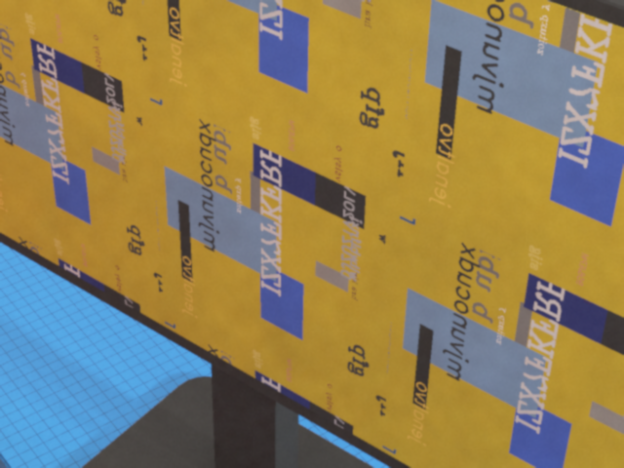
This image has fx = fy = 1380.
* **closer to camera (the spot at 189,172 vs the spot at 414,116):** The spot at 414,116.
* **depth reading for the spot at 186,354:** 1.10m.
* **depth reading for the spot at 204,446:** 1.01m.
* **camera range to the spot at 307,108:** 0.72m.
* **the spot at 189,172 → the spot at 307,108 length:** 0.12m.
* **distance between the spot at 204,446 and the spot at 26,253:** 0.19m.
